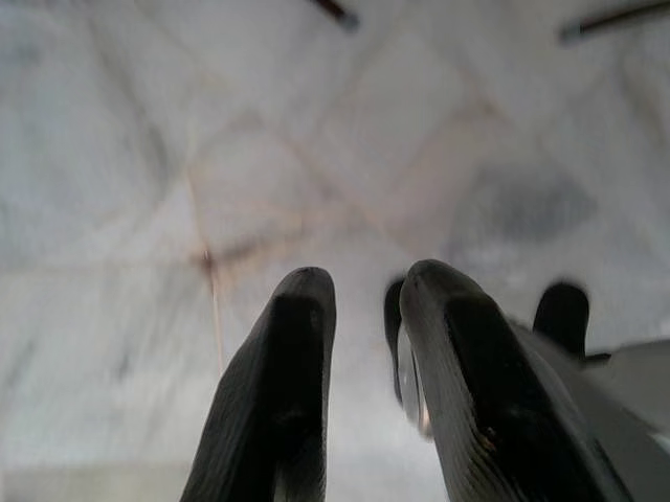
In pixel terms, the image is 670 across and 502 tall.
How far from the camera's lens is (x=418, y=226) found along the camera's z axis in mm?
646

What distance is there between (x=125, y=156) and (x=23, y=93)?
0.276 metres

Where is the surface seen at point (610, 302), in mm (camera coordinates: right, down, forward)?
(405, 78, 632)

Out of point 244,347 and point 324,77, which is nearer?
point 244,347

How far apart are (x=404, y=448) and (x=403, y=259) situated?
0.928 ft

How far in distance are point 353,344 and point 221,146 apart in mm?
372

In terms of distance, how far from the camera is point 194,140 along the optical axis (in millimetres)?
678

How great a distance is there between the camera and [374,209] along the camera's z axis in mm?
651

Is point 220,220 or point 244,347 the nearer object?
point 244,347

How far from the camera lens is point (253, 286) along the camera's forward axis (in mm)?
662

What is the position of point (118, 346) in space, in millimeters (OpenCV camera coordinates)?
(-351, 154, 675)

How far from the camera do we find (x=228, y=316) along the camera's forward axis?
664mm

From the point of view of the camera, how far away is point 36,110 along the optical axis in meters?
0.759

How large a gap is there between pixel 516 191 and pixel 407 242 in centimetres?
17.9

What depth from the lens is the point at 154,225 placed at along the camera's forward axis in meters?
0.678

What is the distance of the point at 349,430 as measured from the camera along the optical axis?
642 millimetres

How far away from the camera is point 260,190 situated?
665 mm

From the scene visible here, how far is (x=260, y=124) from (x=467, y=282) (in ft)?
2.095

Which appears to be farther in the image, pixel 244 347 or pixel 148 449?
pixel 148 449

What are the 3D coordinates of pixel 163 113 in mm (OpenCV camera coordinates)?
(-284, -222, 689)

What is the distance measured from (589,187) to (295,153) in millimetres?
446
